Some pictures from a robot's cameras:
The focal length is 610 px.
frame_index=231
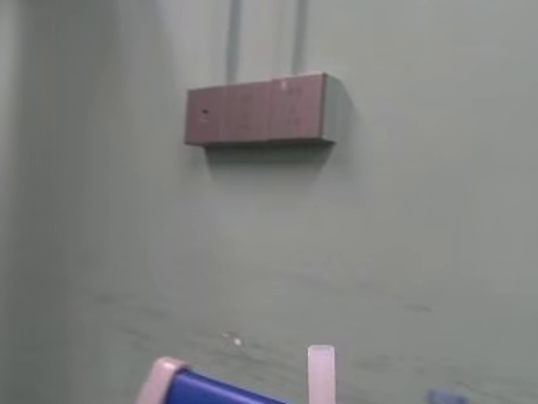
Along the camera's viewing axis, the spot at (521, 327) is 63.4 cm out.
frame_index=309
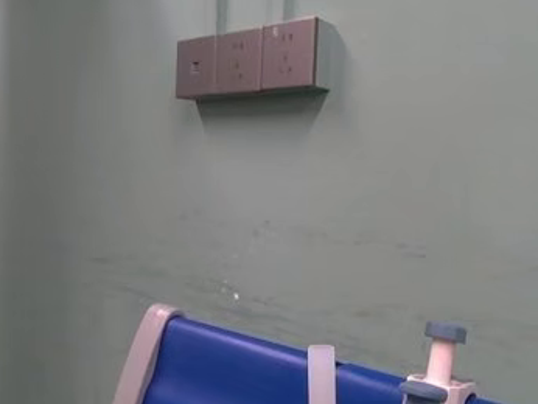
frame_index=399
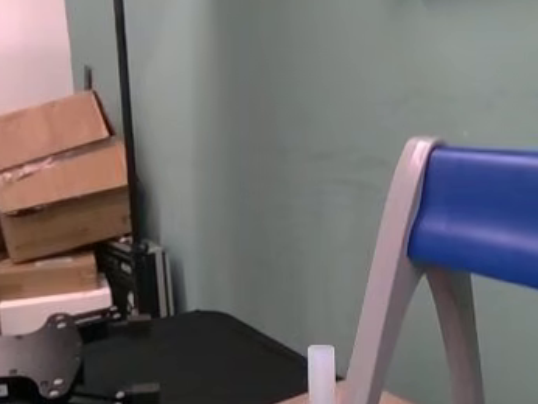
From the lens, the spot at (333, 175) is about 109.9 cm away.
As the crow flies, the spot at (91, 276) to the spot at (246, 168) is 68.2 cm.
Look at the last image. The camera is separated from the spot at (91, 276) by 178.4 cm.
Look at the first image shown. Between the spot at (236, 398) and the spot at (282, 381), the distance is 47.9 cm.
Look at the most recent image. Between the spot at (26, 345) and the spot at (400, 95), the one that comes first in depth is the spot at (26, 345).
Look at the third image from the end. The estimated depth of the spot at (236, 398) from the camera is 37.9 cm.
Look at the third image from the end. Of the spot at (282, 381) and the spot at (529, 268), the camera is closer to the spot at (529, 268).
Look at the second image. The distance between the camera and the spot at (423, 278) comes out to 70.1 cm.
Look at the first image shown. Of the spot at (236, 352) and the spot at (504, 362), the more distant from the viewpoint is the spot at (236, 352).
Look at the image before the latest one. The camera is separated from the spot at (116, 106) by 110.2 cm.
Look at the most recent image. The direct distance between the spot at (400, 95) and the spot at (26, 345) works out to 67.0 cm.
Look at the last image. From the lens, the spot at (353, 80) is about 101.6 cm away.
